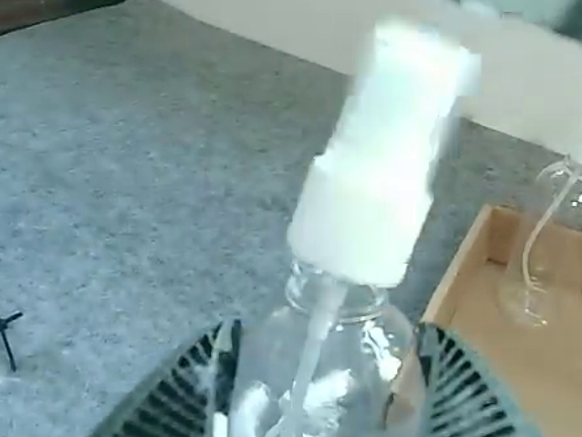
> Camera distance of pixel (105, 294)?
0.35 m.
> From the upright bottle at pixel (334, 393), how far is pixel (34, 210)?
0.35 m.
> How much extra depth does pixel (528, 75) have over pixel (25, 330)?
0.12 m.
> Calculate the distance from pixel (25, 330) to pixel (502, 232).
0.28 m.
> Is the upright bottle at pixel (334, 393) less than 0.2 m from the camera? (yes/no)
Yes.
